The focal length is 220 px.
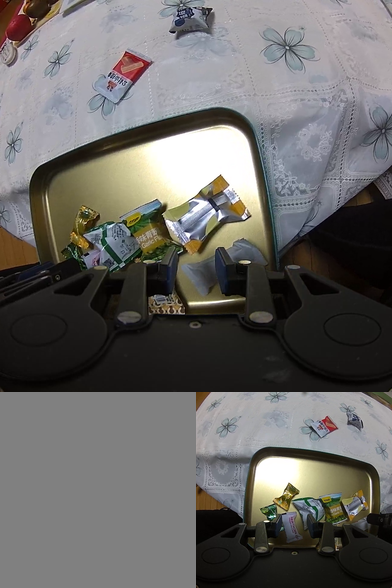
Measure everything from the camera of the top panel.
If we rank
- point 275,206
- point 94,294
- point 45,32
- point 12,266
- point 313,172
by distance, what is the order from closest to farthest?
point 94,294
point 313,172
point 275,206
point 45,32
point 12,266

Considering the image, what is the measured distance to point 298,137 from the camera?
0.762 ft

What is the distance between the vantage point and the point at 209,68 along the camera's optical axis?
9.74 inches

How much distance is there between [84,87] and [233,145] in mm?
248

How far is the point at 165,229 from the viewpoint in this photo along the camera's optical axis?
0.24 m

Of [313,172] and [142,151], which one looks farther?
[142,151]

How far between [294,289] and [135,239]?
0.663 ft

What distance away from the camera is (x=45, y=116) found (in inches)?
12.14

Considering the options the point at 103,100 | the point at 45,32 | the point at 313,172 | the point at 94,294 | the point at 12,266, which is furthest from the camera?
the point at 12,266

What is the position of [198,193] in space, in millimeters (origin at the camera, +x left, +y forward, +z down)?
(-2, 237, -3)

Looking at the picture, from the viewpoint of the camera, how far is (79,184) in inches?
10.95

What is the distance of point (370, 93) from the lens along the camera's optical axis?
193 mm

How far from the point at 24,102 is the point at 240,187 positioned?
1.466 feet

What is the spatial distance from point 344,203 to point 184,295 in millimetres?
237

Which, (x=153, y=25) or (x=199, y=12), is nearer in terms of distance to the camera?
(x=199, y=12)

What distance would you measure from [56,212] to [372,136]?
0.45 metres

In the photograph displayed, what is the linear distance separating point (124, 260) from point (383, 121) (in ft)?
1.16

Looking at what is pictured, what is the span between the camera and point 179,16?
23.1cm

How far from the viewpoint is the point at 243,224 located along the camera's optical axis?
0.756ft

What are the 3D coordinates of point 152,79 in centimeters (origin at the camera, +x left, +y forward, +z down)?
(5.7, 26.4, -15.3)

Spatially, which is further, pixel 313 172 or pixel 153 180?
pixel 153 180

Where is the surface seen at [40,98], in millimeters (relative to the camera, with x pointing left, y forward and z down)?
(290, 316, -181)

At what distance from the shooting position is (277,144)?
244mm
